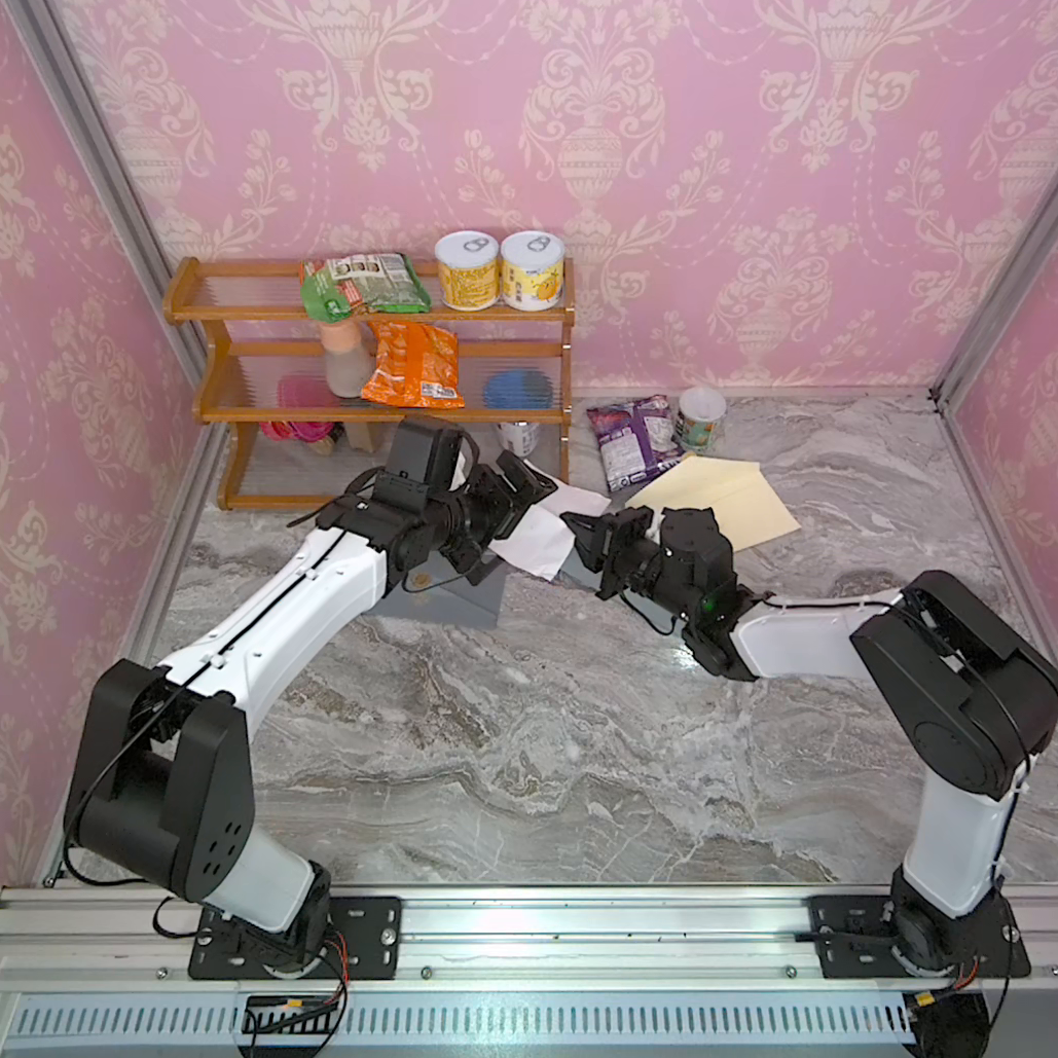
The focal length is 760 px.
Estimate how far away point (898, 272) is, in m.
1.085
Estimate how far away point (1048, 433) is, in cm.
103.4
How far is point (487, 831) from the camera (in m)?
0.823
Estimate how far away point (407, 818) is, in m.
0.831
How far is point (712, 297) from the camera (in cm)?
111.5
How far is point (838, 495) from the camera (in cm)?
110.1
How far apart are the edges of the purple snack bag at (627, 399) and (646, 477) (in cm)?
13.3
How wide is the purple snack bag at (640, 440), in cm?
12.4
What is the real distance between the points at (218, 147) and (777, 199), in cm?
71.0
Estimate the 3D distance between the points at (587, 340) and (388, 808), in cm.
70.5
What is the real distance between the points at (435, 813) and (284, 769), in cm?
18.2
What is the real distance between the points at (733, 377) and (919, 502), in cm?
33.8
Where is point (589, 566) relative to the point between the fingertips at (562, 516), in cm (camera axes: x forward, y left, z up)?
-6.1, -2.8, -5.0
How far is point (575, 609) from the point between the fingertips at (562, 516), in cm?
15.2
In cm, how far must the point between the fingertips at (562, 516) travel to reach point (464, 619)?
19.7
